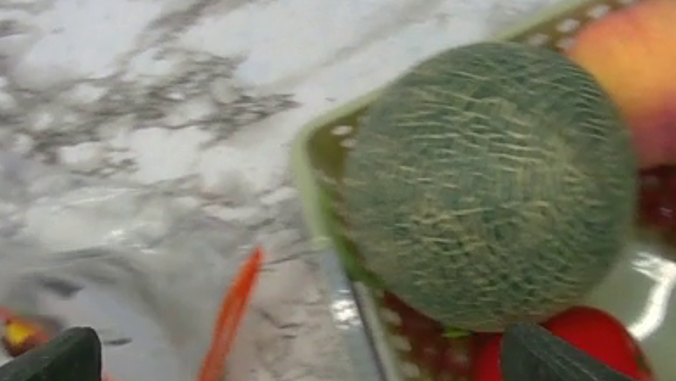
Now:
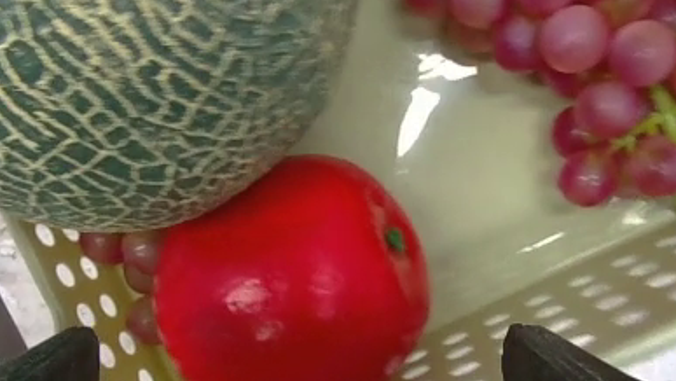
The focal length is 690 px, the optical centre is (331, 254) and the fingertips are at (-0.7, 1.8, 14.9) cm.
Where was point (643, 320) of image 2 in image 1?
out of view
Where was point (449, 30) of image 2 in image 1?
[675, 238]
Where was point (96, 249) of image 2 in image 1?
[425, 358]
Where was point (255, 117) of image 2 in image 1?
[585, 270]
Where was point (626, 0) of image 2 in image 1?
out of view
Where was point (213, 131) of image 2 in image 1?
[565, 274]
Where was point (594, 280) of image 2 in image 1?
out of view
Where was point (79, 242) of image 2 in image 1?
[413, 353]
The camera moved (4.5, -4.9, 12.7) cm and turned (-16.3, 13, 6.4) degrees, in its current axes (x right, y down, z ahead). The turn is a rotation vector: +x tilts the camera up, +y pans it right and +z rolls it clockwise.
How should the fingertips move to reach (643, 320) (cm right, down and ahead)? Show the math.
In image 1: out of view, so can't triangulate
Depth by eye ≈ 17.1 cm
Right of the camera = (x - centre x) · depth / focal length = (643 - 331) · 17.1 / 690 = 7.7 cm
Down from the camera = (y - centre y) · depth / focal length = (320 - 254) · 17.1 / 690 = 1.6 cm
From the fingertips = (right, down, depth) - fingertips = (7.7, 1.6, 17.1) - (-0.7, 1.8, 14.9) = (8.4, -0.2, 2.2) cm
Would the fingertips close on that exact spot? no
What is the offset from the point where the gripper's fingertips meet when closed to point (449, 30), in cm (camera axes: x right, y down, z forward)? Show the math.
In image 1: (675, 238)
Lens distortion: small
Without the rotation = (675, 238) rotated by (16.3, -13, -6.4) degrees = (494, 15)
Shift in x = 494 - 449 = 45 px
Pixels from centre = 494 - 331 = 163 px
Depth = (focal length · move right - pixels from centre · move ahead) / shift = (690 · 4.5 - 163 · 12.7) / 45 = (3105 - 2070.1) / 45 = 1034.9 / 45 = 23.0 cm
Right of the camera = (x - centre x) · depth / focal length = (449 - 331) · 23.0 / 690 = 3.9 cm
Down from the camera = (y - centre y) · depth / focal length = (30 - 254) · 23.0 / 690 = -7.5 cm
From the fingertips = (right, down, depth) - fingertips = (3.9, -7.5, 23.0) - (-0.7, 1.8, 14.9) = (4.6, -9.3, 8.1) cm
Would the fingertips close on that exact spot? no
